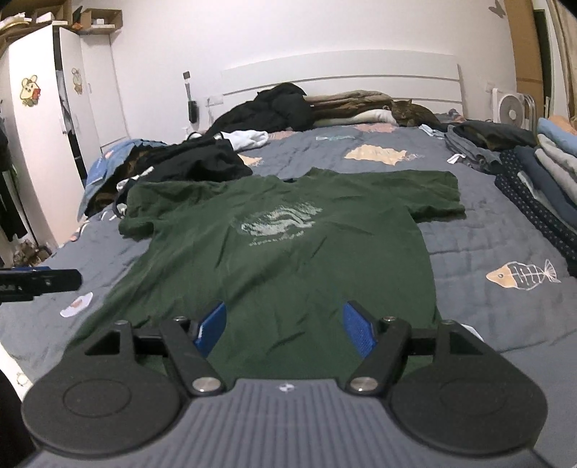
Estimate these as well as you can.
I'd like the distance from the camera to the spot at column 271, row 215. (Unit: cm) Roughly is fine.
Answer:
Depth: 50 centimeters.
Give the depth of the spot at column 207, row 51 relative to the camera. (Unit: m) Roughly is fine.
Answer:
Its depth is about 1.64 meters.
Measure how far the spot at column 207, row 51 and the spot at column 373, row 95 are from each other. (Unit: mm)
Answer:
I'd say 1301 millimeters.
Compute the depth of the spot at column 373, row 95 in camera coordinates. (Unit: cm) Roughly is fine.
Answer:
It's roughly 138 centimeters from the lens.
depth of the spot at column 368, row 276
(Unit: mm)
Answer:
It's roughly 321 millimeters from the lens.
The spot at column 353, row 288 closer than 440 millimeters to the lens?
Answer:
yes
